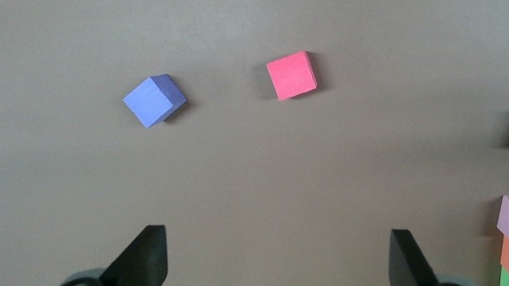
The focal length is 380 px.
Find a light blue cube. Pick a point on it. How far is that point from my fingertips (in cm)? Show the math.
Where the fingertips would meet: pixel (278, 248), depth ≈ 16.4 cm
Light blue cube: pixel (155, 100), depth ≈ 59.1 cm
Ahead = object depth − fingertip depth = 59.1 − 16.4 = 42.7 cm
Right of the fingertips ≈ -22.0 cm
Down from the fingertips ≈ -7.0 cm
Distance = √(ahead² + right² + down²) = √(42.7² + (-22.0)² + (-7.0)²) = 48.5 cm
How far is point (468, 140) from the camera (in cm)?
62.8
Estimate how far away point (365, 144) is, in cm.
63.9
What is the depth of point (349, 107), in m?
0.632
